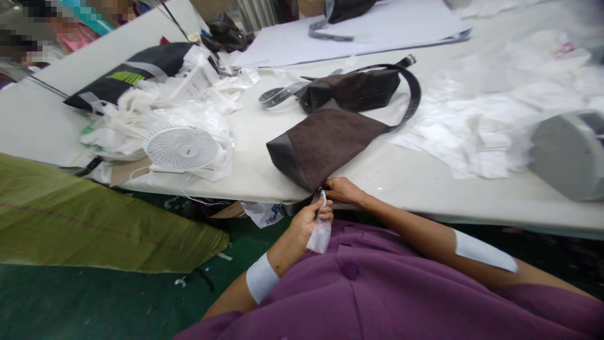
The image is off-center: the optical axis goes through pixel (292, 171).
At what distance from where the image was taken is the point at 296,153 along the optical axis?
0.345 m

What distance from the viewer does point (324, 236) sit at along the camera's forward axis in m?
0.275

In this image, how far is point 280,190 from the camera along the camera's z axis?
43.8cm

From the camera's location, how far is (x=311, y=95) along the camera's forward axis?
49.5 cm

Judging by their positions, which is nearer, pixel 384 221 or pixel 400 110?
pixel 384 221

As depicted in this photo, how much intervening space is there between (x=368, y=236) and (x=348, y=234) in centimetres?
3.8

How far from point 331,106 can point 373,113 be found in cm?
19.1

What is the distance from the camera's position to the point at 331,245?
267 mm

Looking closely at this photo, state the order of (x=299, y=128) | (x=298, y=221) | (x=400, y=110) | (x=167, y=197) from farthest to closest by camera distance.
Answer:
(x=167, y=197), (x=400, y=110), (x=299, y=128), (x=298, y=221)

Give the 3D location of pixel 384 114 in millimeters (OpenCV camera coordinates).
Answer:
(299, -249, 482)

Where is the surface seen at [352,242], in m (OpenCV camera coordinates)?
(0.107, 0.172, 0.271)

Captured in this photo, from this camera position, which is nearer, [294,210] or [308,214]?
[308,214]

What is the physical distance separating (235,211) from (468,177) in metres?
1.137

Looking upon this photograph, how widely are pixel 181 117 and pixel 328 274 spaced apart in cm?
67.4

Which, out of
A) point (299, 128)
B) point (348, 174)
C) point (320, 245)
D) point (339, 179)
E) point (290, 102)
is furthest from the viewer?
point (290, 102)

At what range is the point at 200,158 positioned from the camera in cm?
44.9

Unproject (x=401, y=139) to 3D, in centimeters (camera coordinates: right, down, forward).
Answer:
(31.9, -12.6, 43.4)

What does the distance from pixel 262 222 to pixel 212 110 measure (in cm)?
89.2

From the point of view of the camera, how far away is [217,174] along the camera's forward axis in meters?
0.504

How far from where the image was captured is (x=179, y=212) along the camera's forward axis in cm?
151.3

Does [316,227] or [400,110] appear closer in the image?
[316,227]

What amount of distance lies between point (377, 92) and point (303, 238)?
583mm

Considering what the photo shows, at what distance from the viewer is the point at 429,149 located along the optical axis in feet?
1.313
